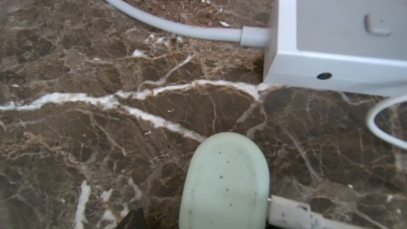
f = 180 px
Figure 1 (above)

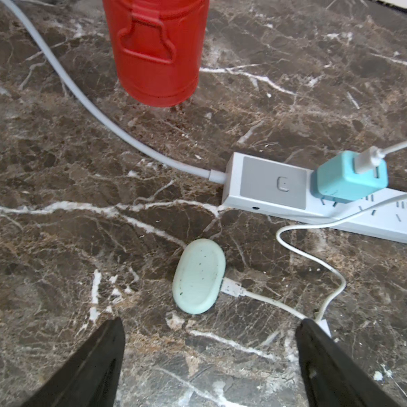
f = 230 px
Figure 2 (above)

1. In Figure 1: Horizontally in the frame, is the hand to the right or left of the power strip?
left
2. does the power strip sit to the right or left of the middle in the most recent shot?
right
